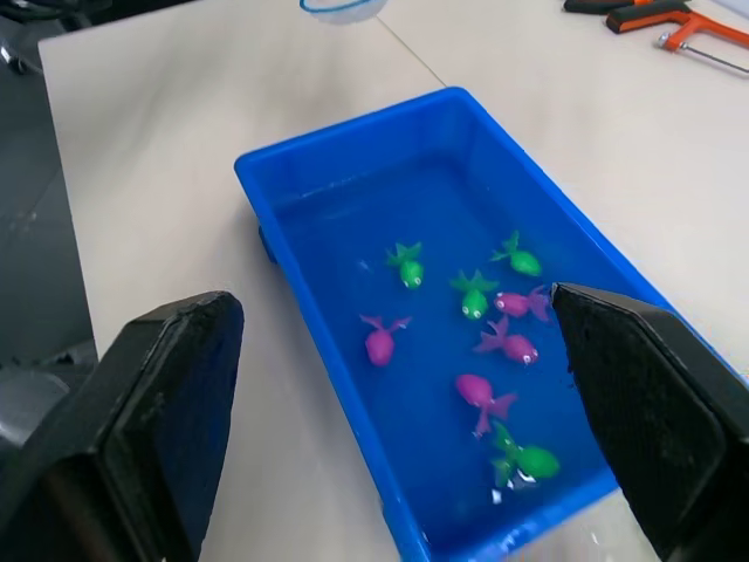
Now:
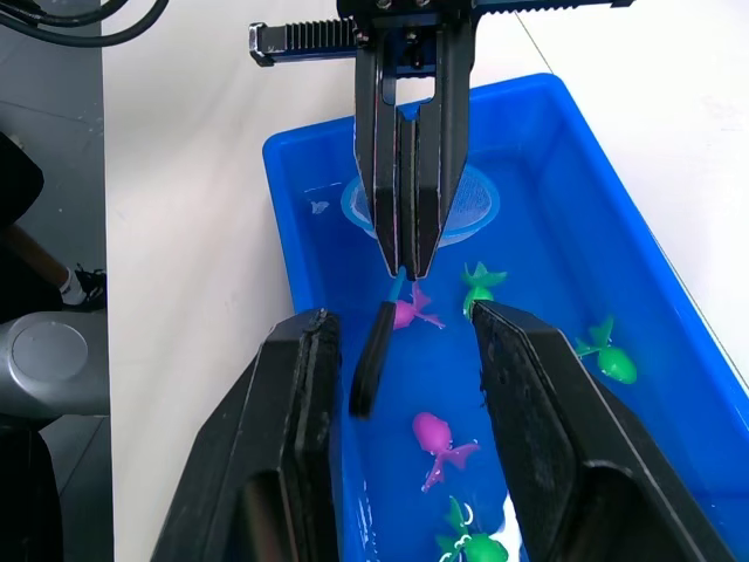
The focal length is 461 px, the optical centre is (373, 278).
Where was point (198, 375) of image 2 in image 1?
hidden
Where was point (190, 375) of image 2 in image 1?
hidden
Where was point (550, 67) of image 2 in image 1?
hidden
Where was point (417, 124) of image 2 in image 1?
moved
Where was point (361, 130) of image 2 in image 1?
moved
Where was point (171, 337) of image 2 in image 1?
hidden
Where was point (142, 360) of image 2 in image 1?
hidden
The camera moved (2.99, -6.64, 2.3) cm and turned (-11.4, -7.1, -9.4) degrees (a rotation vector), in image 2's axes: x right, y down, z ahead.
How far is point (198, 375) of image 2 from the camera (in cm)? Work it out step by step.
Match in image 1: hidden, so can't triangulate
Depth by eye ~ 27.8 cm
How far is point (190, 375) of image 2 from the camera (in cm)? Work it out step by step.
Match in image 1: hidden, so can't triangulate
Depth by eye ~ 27.9 cm
